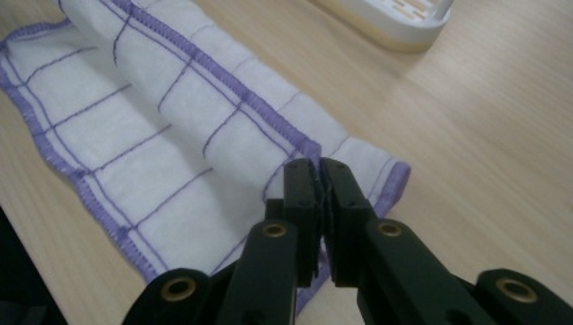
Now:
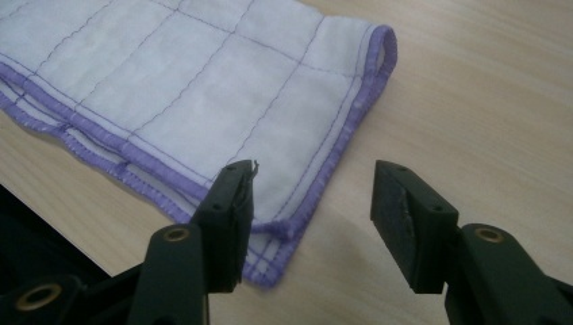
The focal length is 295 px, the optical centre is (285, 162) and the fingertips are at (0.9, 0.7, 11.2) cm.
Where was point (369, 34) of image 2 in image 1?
[391, 164]
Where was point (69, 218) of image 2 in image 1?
[57, 268]
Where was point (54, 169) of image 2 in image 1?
[59, 212]
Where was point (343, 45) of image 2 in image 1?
[365, 164]
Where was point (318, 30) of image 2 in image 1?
[342, 145]
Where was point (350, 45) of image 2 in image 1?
[371, 166]
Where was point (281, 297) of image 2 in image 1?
out of view
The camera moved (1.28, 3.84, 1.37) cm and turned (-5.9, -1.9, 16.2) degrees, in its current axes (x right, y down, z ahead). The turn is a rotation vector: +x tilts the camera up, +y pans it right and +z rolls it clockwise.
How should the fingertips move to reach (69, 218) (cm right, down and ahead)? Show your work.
Same point in image 1: (57, 268)
Lens distortion: small
Without the rotation = (57, 268) rotated by (5.9, 1.9, -16.2) degrees = (113, 287)
Shift in y = 287 - 218 = 69 px
Pixels from centre = 287 - 162 = 125 px
Depth = (focal length × move down - pixels from centre × move ahead) / shift = (295 × 3.84 - 125 × 1.37) / 69 = (1132.8 - 171.25) / 69 = 961.55 / 69 = 13.9 cm
Right of the camera = (x - centre x) × depth / focal length = (69 - 285) × 13.9 / 295 = -10.2 cm
Down from the camera = (y - centre y) × depth / focal length = (218 - 162) × 13.9 / 295 = 2.6 cm
From the fingertips = (right, down, depth) - fingertips = (-10.2, 2.6, 13.9) - (0.9, 0.7, 11.2) = (-11.1, 1.9, 2.7) cm
Between the fingers? no
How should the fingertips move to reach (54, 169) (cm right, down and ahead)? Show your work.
Same point in image 1: (59, 212)
Lens distortion: small
Without the rotation = (59, 212) rotated by (5.9, 1.9, -16.2) degrees = (96, 237)
Shift in y = 237 - 169 = 68 px
Pixels from centre = 237 - 162 = 75 px
Depth = (focal length × move down - pixels from centre × move ahead) / shift = (295 × 3.84 - 75 × 1.37) / 68 = (1132.8 - 102.75) / 68 = 1030.05 / 68 = 15.1 cm
Right of the camera ≈ -12.0 cm
Down from the camera ≈ 0.4 cm
From the fingertips = (right, down, depth) - fingertips = (-12.0, 0.4, 15.1) - (0.9, 0.7, 11.2) = (-12.9, -0.3, 3.9) cm
Between the fingers? no
